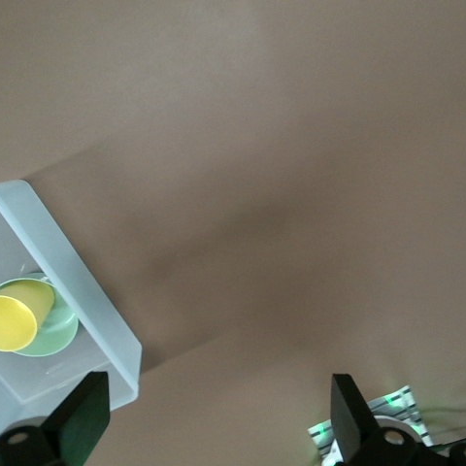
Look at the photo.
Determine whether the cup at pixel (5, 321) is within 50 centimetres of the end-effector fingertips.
yep
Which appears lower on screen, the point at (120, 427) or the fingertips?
The point at (120, 427) is lower in the photo.
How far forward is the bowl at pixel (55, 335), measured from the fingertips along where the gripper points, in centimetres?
Something like 34.0 centimetres.
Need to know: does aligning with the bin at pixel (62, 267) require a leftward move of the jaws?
yep
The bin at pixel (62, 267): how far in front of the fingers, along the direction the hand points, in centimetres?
The bin at pixel (62, 267): 27.9 centimetres.
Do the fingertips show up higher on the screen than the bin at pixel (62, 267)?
Nope.
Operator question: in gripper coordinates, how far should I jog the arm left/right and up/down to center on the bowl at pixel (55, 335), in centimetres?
To center the bowl at pixel (55, 335) on the tool axis, the gripper moves 25.1 centimetres to the left and 10.3 centimetres down.
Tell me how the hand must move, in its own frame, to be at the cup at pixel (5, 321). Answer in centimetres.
In the end effector's frame, the offset from the fingertips to the cup at pixel (5, 321) is 26.4 centimetres to the left, 5.7 centimetres down and 25.5 centimetres forward.
